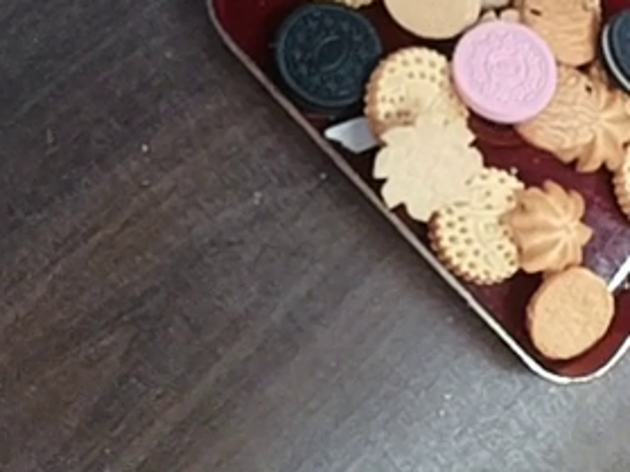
If this image were displayed normally, would the pink cookie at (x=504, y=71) show up on the right or left half?
right
Cropping away the half of the image with the pink cookie, which half would be kept, right or left?
left
